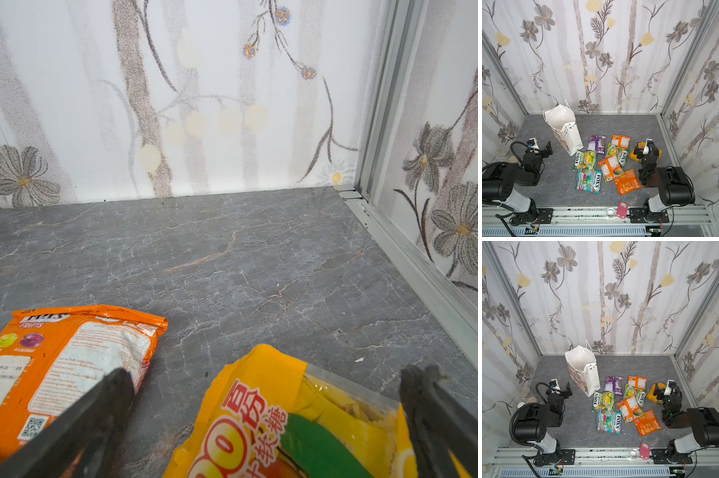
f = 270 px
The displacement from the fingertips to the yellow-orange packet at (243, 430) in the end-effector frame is 9 mm to the left, 58 mm down and 17 mm forward.
